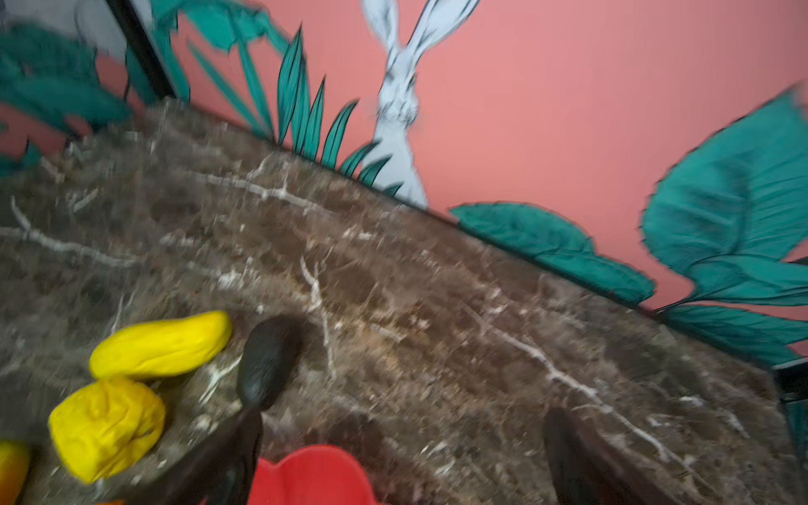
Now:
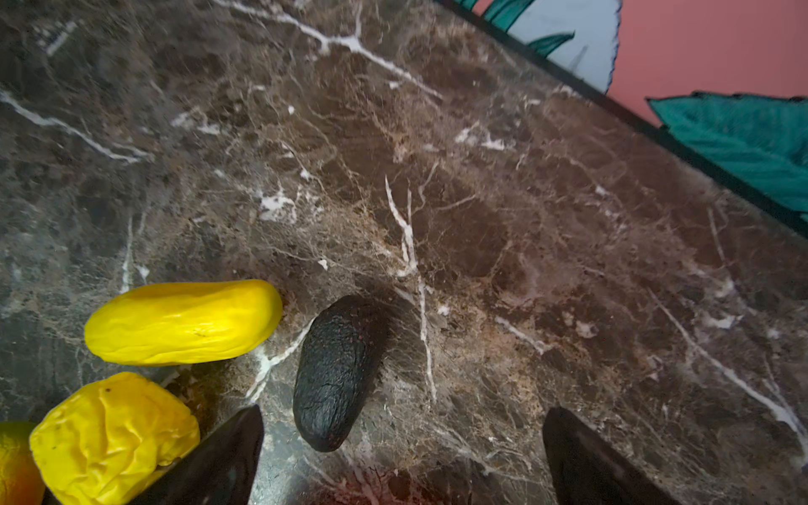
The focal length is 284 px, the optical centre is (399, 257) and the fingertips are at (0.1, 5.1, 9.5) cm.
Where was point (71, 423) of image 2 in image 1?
[85, 397]
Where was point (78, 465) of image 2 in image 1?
[90, 418]
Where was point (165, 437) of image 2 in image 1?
[147, 405]
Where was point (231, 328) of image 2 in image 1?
[198, 334]
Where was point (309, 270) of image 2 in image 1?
[250, 314]
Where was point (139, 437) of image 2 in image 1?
[132, 402]
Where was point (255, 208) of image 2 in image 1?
[215, 282]
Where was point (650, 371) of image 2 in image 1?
[463, 340]
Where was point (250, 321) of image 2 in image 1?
[211, 331]
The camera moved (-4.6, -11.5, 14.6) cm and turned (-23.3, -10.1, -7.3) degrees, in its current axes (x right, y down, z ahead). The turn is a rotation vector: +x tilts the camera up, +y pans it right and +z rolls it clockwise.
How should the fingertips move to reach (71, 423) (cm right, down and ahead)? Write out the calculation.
Match in image 1: (85, 397)
Lens distortion: small
Corrected for the turn = (85, 397) rotated by (23.3, 10.1, 7.3) degrees = (190, 233)
Parallax in y = 233 - 423 = -190 px
Pixels from centre = 233 - 257 = -24 px
Depth = (focal length * move down - pixels from centre * move ahead) / parallax = (284 * (-11.5) - (-24) * 14.6) / (-190) = (-3266 - (-350.4)) / (-190) = -2915.6 / (-190) = 15.3 cm
Right of the camera: about -17.8 cm
Down from the camera: about 8.3 cm
Offset = (right, down, depth) - fingertips = (-17.8, 8.3, 15.3) - (0.1, 5.1, 9.5) = (-17.9, 3.2, 5.8) cm
Between the fingers? no
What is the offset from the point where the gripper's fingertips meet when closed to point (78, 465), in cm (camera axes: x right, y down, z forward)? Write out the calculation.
Match in image 1: (90, 418)
Lens distortion: small
Corrected for the turn = (90, 418) rotated by (23.3, 10.1, 7.3) degrees = (197, 249)
Parallax in y = 249 - 465 = -216 px
Pixels from centre = 249 - 257 = -8 px
Depth = (focal length * move down - pixels from centre * move ahead) / parallax = (284 * (-11.5) - (-8) * 14.6) / (-216) = (-3266 - (-116.8)) / (-216) = -3149.2 / (-216) = 14.6 cm
Right of the camera: about -16.6 cm
Down from the camera: about 10.0 cm
Offset = (right, down, depth) - fingertips = (-16.6, 10.0, 14.6) - (0.1, 5.1, 9.5) = (-16.7, 4.9, 5.1) cm
Between the fingers? no
